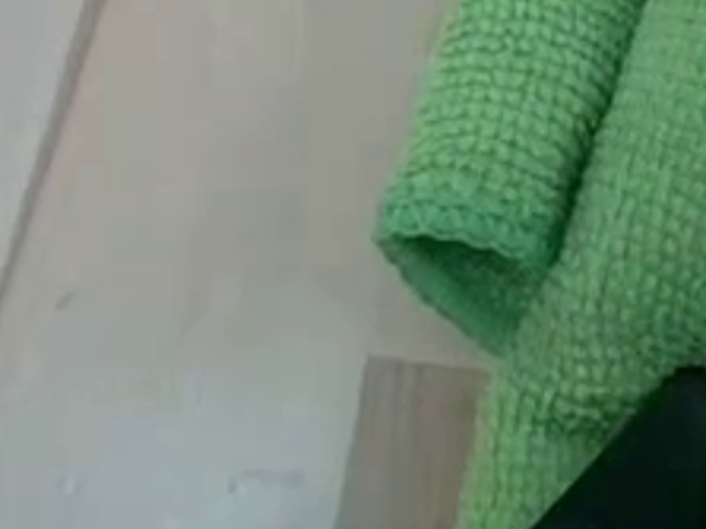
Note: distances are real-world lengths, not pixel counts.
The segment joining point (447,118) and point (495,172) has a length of 0.8 centimetres.
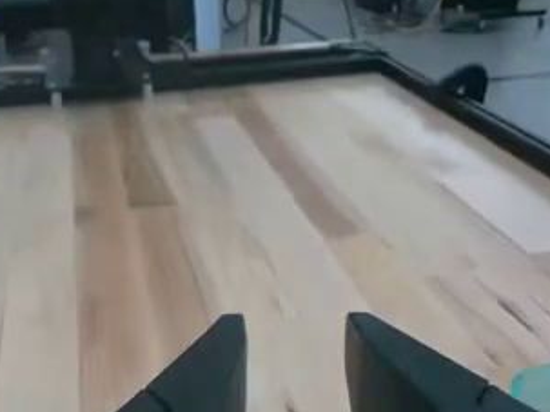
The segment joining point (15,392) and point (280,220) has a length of 22.6 centimetres.
